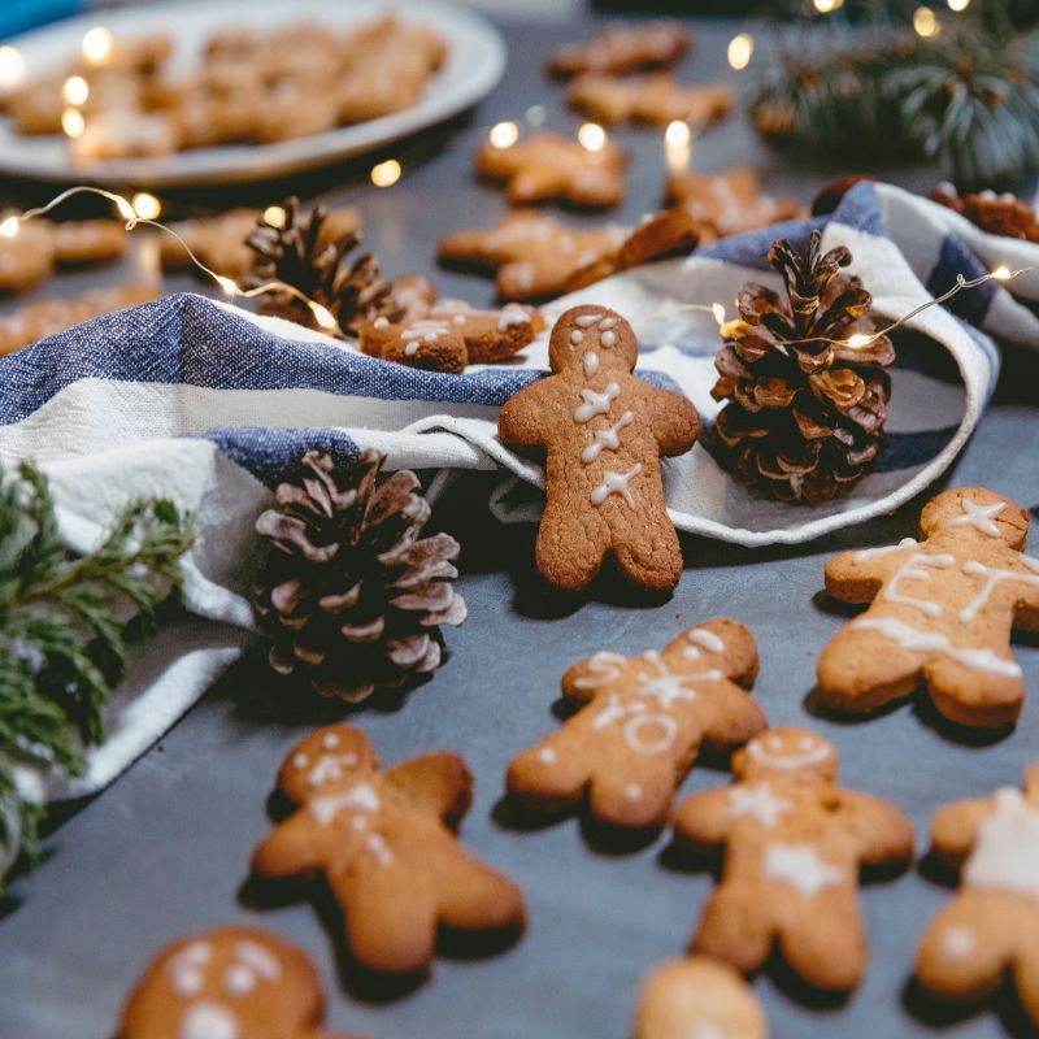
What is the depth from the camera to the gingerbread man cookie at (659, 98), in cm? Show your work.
Edges: (565, 98), (732, 103)
Real span across the view ≈ 9.2 cm
Span in the image = √((732 − 565)² + (103 − 98)²) = 167 px
Focal length ≈ 1390 px
Depth = focal length × real span / span in the image = 1390 × 9.2 / 167 = 76.6 cm
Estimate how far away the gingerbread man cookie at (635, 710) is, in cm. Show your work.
Edges: (536, 804), (735, 621)
Real span across the view ≈ 6.9 cm
Span in the image = √((735 − 536)² + (804 − 621)²) = 270 px
Depth = focal length × real span / span in the image = 1390 × 6.9 / 270 = 35.5 cm
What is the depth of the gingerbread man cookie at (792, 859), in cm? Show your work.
Edges: (806, 729), (806, 983)
Real span across the view ≈ 5.8 cm
Span in the image = 983 − 729 = 254 px
Depth = focal length × real span / span in the image = 1390 × 5.8 / 254 = 31.7 cm
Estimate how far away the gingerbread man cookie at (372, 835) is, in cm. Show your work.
Edges: (260, 876), (507, 877)
Real span across the view ≈ 5.9 cm
Span in the image = √((507 − 260)² + (877 − 876)²) = 247 px
Depth = focal length × real span / span in the image = 1390 × 5.9 / 247 = 33.2 cm
